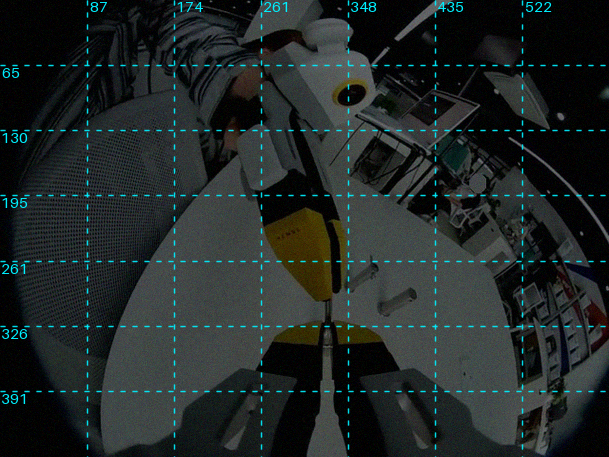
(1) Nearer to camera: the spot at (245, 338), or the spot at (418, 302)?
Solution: spot at (245, 338)
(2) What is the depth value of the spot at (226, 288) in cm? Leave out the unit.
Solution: 20.8
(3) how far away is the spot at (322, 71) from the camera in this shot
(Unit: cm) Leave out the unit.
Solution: 9.5
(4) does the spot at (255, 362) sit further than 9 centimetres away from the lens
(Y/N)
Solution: Y.
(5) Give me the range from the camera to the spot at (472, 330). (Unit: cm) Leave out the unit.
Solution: 36.8
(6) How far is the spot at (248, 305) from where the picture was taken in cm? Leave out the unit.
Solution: 20.8
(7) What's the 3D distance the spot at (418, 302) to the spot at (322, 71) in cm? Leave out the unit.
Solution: 38.8
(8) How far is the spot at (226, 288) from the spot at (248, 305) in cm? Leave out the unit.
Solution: 3.2
